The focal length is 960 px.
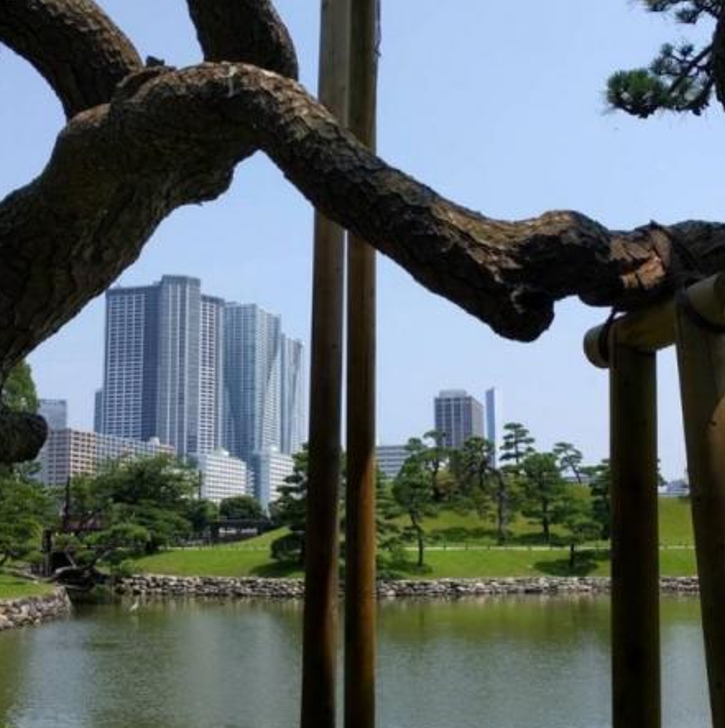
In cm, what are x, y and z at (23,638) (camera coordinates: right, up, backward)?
(-537, -436, -1505)

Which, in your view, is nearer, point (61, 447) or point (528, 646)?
point (528, 646)

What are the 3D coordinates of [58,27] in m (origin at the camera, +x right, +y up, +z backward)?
(-1.05, 1.16, -3.32)

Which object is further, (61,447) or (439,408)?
(439,408)

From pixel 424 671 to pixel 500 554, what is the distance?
1767 centimetres

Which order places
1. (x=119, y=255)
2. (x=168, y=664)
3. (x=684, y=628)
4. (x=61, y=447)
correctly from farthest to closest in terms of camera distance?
(x=61, y=447), (x=684, y=628), (x=168, y=664), (x=119, y=255)

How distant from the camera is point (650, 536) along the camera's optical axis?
7.73ft

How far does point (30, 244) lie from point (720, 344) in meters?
2.32

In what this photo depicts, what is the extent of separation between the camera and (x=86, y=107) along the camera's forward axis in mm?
3517

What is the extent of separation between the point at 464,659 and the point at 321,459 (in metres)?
10.5

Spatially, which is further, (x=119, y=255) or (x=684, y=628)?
(x=684, y=628)

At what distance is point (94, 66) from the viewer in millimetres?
3408

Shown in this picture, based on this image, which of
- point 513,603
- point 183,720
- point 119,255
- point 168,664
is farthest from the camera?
point 513,603

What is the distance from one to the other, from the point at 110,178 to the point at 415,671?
31.7ft

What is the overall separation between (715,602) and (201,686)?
31.5 feet

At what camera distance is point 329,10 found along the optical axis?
10.3 feet

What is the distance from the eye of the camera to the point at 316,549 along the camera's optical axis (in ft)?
9.39

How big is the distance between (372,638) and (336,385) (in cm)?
85

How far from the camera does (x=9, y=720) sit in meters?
8.24

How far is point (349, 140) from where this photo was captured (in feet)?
7.39

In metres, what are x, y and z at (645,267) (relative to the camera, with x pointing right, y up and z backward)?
(0.62, 0.21, -2.11)

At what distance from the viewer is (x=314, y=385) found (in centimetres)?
293

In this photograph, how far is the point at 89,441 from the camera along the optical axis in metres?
50.7
